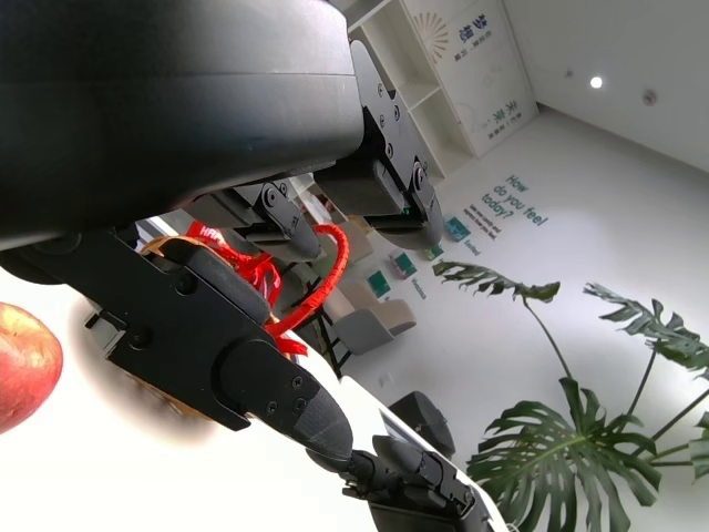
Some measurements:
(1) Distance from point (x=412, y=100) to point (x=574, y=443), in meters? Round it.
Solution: 3.06 meters
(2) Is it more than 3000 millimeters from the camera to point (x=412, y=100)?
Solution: yes
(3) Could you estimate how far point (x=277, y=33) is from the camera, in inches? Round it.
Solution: 3 inches
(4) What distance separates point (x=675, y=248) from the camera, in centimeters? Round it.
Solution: 269 centimeters
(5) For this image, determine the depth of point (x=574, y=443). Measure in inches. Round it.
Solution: 58 inches
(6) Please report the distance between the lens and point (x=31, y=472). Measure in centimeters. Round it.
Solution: 26 centimeters
